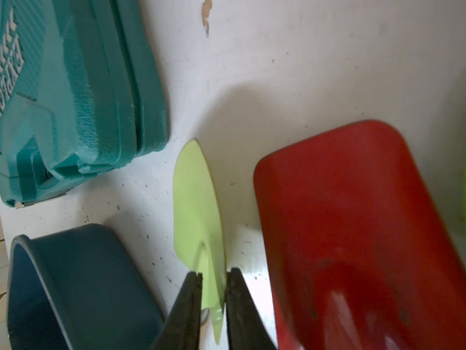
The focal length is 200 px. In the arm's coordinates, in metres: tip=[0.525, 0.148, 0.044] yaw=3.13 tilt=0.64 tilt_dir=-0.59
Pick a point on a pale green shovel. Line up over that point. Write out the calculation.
Pale green shovel: at (197, 212)
Spot straight below the gripper: (237, 252)
Gap right in the picture ≈ -0.017 m
Gap up in the picture ≈ 0.027 m
Picture right, in the arm's axes = (cos(yaw), sin(yaw)) = (cos(3.13), sin(3.13)) = (-1.000, 0.012)
Picture up, in the arm's axes = (-sin(yaw), cos(yaw)) = (-0.012, -1.000)
Move = gap right × picture right + gap up × picture up = -0.017 × (-1.000, 0.012) + 0.027 × (-0.012, -1.000) = (0.017, -0.027) m
New position = tip + move = (0.525, 0.148) + (0.017, -0.027) = (0.542, 0.121) m
Distance to move = √(0.017² + (-0.027)²) = 0.032 m
Lined up already (within 0.02 m)? 0.032 ≥ 0.02, so no
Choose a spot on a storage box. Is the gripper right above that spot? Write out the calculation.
Storage box: at (76, 288)
Spot straight below the gripper: (237, 252)
Gap right in the picture ≈ -0.102 m
Gap up in the picture ≈ -0.033 m
Picture right, in the arm's axes = (cos(yaw), sin(yaw)) = (cos(3.13), sin(3.13)) = (-1.000, 0.012)
Picture up, in the arm's axes = (-sin(yaw), cos(yaw)) = (-0.012, -1.000)
Move = gap right × picture right + gap up × picture up = -0.102 × (-1.000, 0.012) + (-0.033) × (-0.012, -1.000) = (0.102, 0.032) m
New position = tip + move = (0.525, 0.148) + (0.102, 0.032) = (0.627, 0.180) m
Distance to move = √(0.102² + 0.032²) = 0.107 m
Lined up (within 0.02 m)? 0.107 ≥ 0.02, so no
